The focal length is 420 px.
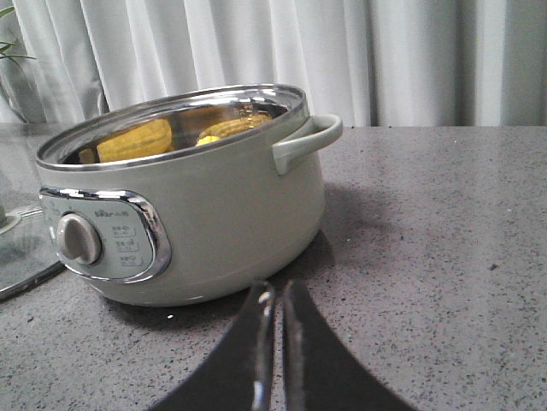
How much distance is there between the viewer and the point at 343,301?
32.5 cm

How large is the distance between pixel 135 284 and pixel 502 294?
272mm

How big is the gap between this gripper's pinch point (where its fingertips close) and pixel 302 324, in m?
0.030

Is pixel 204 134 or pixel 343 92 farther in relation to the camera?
pixel 343 92

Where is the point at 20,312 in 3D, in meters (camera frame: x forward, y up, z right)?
(0.387, -0.106, -0.236)

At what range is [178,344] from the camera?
1.025ft

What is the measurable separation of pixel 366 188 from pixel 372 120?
0.252 metres

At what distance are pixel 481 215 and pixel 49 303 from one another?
0.418 metres

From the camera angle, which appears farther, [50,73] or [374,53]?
[50,73]

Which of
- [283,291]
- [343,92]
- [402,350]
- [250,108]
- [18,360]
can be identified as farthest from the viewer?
[343,92]

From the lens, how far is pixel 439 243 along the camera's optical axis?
0.378 meters

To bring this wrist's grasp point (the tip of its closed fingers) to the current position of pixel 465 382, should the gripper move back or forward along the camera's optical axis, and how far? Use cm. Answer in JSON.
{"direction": "forward", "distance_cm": 12.9}

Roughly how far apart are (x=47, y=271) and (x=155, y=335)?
183 millimetres

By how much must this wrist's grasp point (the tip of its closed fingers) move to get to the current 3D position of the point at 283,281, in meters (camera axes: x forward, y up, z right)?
(0.243, -0.041, 0.005)

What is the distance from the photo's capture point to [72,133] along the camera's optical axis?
1.333ft

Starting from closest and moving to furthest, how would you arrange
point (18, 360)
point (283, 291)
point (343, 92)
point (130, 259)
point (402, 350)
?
1. point (283, 291)
2. point (402, 350)
3. point (130, 259)
4. point (18, 360)
5. point (343, 92)

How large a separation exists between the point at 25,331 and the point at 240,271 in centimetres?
19.8

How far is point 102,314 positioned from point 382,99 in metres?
0.522

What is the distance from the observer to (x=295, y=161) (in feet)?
1.041

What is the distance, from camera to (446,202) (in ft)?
1.455

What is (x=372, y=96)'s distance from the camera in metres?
0.700

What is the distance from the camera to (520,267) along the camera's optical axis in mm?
330

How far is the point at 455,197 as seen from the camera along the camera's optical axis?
1.483ft

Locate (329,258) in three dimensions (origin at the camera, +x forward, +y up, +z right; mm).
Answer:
(384, -56, 48)

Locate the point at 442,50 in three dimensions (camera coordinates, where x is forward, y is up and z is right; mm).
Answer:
(616, 212, 242)

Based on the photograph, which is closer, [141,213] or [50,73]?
[141,213]

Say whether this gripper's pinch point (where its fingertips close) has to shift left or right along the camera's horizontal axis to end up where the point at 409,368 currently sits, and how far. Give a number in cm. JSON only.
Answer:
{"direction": "right", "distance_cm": 8.1}
